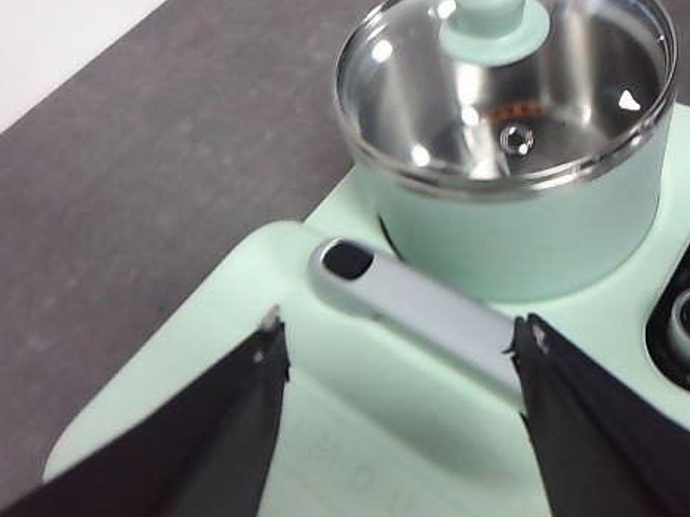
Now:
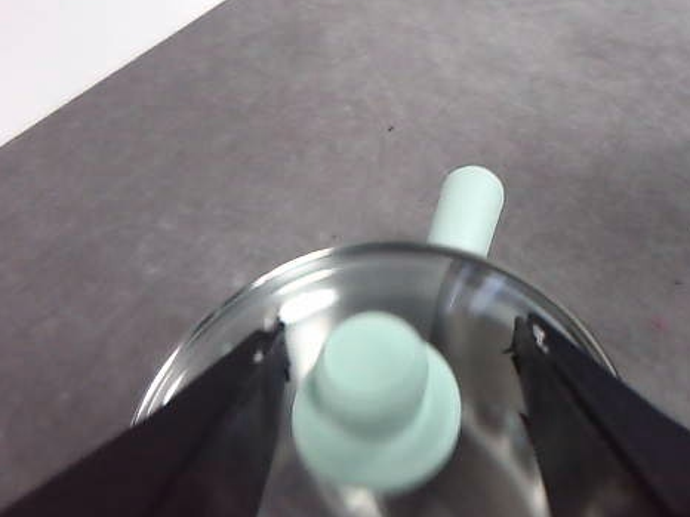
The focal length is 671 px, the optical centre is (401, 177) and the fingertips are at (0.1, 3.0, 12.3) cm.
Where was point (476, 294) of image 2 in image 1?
out of view
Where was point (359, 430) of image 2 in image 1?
[481, 31]
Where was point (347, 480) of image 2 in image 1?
[472, 59]
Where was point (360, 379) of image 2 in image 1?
out of view
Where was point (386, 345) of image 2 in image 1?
out of view
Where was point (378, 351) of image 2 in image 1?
out of view
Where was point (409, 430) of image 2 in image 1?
[514, 30]
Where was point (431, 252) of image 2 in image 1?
out of view
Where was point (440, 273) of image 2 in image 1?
out of view
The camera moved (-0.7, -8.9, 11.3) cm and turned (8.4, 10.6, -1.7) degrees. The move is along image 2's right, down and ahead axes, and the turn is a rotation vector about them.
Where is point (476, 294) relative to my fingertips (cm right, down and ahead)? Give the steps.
In image 1: out of view, so can't triangulate
Depth: about 26.5 cm
Right of the camera = (x - centre x) * depth / focal length = (476 - 401) * 26.5 / 671 = 3.0 cm
Down from the camera = (y - centre y) * depth / focal length = (294 - 177) * 26.5 / 671 = 4.6 cm
From the fingertips = (right, down, depth) - fingertips = (3.0, 4.6, 26.5) - (0.1, 3.0, 12.3) = (2.9, 1.6, 14.2) cm
Between the fingers? no
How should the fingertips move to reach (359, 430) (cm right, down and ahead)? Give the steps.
In image 1: (481, 31)
Lens distortion: small
Corrected for the turn = (481, 31) rotated by (-8.4, -10.6, 1.7) degrees = (359, 133)
Disparity in y = 133 - 430 = -297 px
Pixels from centre = 133 - 177 = -44 px
Depth = (focal length * move down - pixels from centre * move ahead) / disparity = (671 * (-8.9) - (-44) * 11.3) / (-297) = (-5971.9 - (-497.2)) / (-297) = -5474.7 / (-297) = 18.4 cm
Right of the camera = (x - centre x) * depth / focal length = (359 - 401) * 18.4 / 671 = -1.2 cm
Down from the camera = (y - centre y) * depth / focal length = (430 - 177) * 18.4 / 671 = 6.9 cm
From the fingertips = (right, down, depth) - fingertips = (-1.2, 6.9, 18.4) - (0.1, 3.0, 12.3) = (-1.3, 3.9, 6.1) cm
Between the fingers? no
